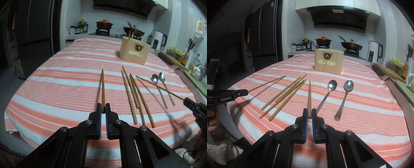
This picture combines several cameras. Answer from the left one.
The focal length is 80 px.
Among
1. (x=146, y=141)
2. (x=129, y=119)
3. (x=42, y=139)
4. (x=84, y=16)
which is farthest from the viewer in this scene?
(x=84, y=16)

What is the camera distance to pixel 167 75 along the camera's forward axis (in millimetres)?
396

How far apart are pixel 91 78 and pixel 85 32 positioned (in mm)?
1074

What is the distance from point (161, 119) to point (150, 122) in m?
0.04

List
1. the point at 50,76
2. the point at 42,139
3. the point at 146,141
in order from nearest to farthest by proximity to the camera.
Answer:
the point at 146,141, the point at 42,139, the point at 50,76

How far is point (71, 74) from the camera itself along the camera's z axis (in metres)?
0.28

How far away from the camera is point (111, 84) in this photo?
0.26 m

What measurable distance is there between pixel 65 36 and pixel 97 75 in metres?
0.78

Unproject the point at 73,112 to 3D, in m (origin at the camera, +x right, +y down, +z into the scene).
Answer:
(-0.065, 0.063, 0.167)

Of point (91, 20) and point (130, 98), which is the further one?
point (91, 20)

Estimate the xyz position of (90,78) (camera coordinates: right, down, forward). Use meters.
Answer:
(-0.043, -0.018, 0.271)

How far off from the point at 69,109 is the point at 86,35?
0.82m

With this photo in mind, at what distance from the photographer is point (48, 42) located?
0.71m

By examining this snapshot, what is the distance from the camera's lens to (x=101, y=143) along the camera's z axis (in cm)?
12.2

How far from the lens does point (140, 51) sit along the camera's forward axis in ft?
1.29

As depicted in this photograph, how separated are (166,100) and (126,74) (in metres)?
0.19

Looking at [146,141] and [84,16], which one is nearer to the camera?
[146,141]

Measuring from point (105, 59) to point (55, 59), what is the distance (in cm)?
26.3

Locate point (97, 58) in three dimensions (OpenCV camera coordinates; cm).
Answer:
(-3.4, -13.4, 41.2)

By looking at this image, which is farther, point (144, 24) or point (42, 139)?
point (144, 24)

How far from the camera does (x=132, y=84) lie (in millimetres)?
279

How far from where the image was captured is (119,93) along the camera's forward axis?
0.769 ft

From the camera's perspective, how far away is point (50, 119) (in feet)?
0.46
